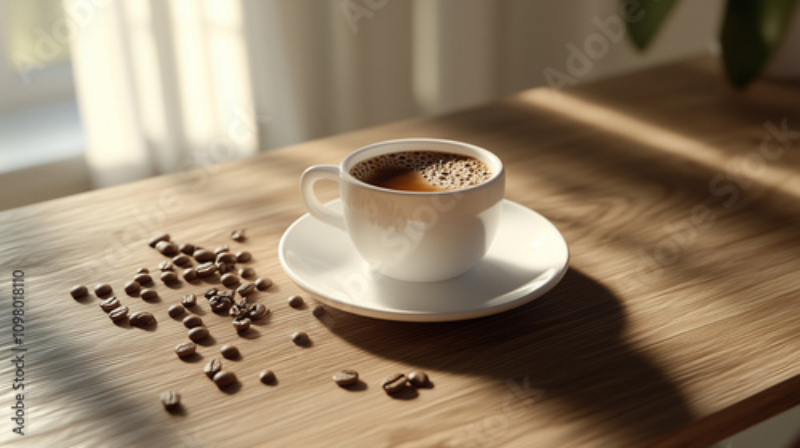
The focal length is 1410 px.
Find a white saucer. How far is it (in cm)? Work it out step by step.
Position in the image: (445, 300)
Edge pixels: (288, 274), (564, 268)
Size in the image = √((564 − 288)² + (274 − 268)²) = 276 px
Real size ≈ 14.3 cm
Distance from the camera = focal length × real size ÷ size in the image = 1410 × 14.3 ÷ 276 = 73.1 cm
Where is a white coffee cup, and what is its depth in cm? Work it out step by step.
Position in the image: (413, 215)
Edge pixels: (303, 200), (496, 226)
Size in the image = √((496 − 303)² + (226 − 200)²) = 195 px
Real size ≈ 9.9 cm
Distance from the camera = focal length × real size ÷ size in the image = 1410 × 9.9 ÷ 195 = 71.6 cm
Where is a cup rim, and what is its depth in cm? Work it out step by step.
Position in the image: (447, 143)
Edge pixels: (340, 164), (501, 164)
Size in the image = 501 − 340 = 161 px
Real size ≈ 8.5 cm
Distance from the camera = focal length × real size ÷ size in the image = 1410 × 8.5 ÷ 161 = 74.4 cm
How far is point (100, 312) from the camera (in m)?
0.72
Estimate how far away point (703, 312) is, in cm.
71.8
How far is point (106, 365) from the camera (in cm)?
67.6
